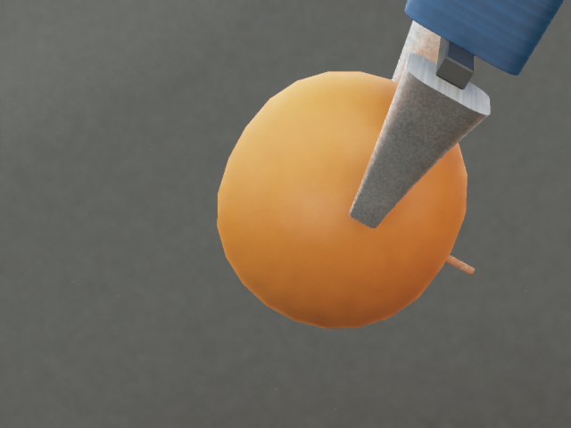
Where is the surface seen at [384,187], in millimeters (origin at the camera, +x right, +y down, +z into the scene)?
(28, -7, 400)

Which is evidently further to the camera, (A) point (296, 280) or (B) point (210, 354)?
(B) point (210, 354)

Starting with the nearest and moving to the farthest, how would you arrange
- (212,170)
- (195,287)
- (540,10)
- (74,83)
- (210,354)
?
(540,10), (210,354), (195,287), (212,170), (74,83)

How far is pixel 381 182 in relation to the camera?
15.73 inches

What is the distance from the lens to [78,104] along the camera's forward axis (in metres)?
0.978

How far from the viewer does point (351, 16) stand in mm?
1237

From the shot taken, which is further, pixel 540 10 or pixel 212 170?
pixel 212 170

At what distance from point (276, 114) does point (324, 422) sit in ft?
0.515

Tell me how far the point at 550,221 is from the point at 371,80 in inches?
13.03

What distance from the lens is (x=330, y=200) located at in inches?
16.26

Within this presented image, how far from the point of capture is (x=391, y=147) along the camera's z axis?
1.278ft

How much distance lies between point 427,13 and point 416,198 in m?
0.056

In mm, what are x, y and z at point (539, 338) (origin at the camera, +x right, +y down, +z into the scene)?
(109, 53, 610)

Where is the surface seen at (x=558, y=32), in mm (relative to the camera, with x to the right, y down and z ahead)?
(224, -149, 1166)

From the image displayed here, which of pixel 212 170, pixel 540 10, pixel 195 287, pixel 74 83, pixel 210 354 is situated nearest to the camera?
pixel 540 10

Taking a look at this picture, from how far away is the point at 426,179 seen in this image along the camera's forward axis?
0.421m

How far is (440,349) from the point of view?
60.1cm

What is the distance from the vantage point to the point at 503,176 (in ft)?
2.678

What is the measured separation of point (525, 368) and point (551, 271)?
0.356 feet

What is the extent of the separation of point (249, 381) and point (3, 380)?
10.1 centimetres

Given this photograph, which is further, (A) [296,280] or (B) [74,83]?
(B) [74,83]

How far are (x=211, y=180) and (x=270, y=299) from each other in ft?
1.262

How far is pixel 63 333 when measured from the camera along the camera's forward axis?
62.3 centimetres
